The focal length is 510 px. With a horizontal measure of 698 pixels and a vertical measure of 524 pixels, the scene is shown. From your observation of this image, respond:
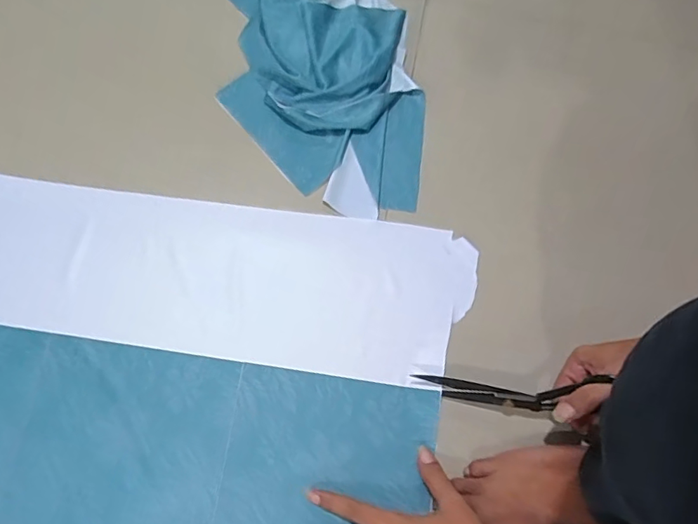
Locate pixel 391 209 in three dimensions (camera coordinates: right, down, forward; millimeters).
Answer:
(50, -62, 627)

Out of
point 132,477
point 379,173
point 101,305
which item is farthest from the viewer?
point 379,173

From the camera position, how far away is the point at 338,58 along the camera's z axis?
675mm

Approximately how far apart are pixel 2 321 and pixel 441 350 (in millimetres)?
488

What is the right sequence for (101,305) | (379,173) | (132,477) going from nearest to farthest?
(132,477) → (101,305) → (379,173)

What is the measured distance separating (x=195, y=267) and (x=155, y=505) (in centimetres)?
26.2

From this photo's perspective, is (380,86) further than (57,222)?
Yes

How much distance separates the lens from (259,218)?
0.614 m

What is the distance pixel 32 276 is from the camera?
0.574 metres

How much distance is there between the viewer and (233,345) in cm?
56.1

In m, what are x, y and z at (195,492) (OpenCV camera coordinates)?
(-0.157, 0.237, 0.499)

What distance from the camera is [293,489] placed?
50.9cm

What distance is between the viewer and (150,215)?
23.92 inches

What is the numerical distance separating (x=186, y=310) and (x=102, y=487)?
0.204 metres

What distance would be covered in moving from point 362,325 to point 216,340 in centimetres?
16.5

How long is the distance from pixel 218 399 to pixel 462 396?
0.856ft

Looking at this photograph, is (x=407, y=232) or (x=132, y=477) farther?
(x=407, y=232)

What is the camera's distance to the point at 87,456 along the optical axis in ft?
1.677

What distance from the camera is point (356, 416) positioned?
1.781 feet

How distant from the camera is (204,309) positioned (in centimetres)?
57.8

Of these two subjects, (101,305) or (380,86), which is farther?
(380,86)

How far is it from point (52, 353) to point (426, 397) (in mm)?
412

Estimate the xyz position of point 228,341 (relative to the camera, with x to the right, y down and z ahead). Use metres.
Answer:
(-0.136, 0.090, 0.563)
